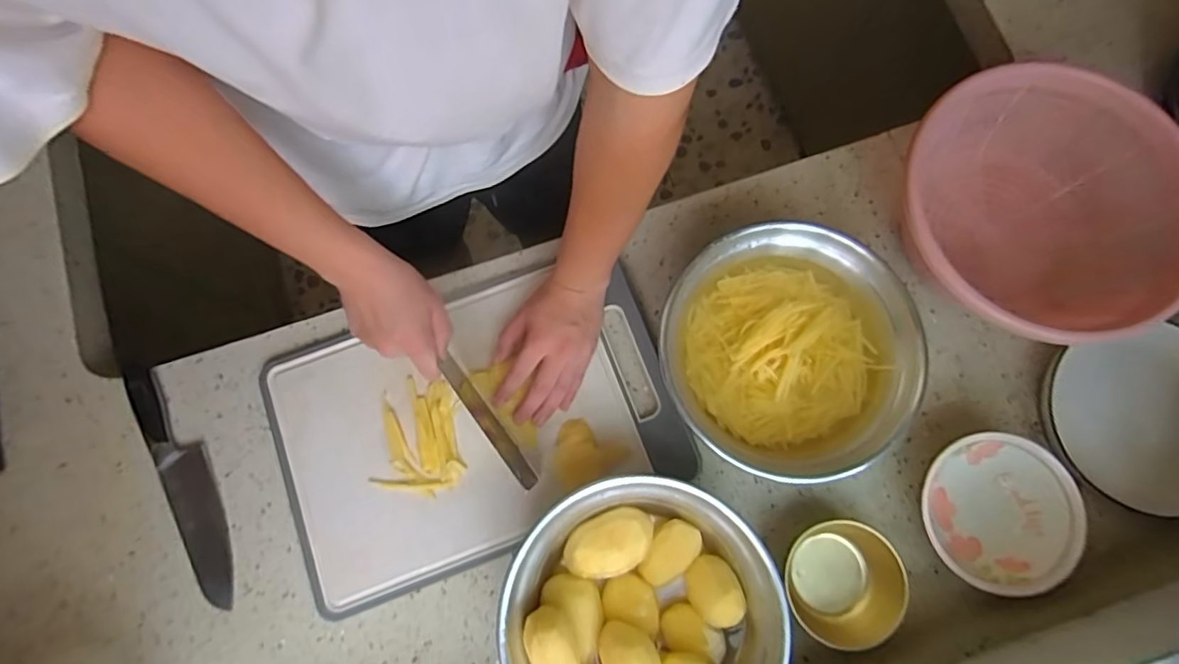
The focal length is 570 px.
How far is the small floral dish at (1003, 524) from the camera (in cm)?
58.5
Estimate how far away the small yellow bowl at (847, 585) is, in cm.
57.5
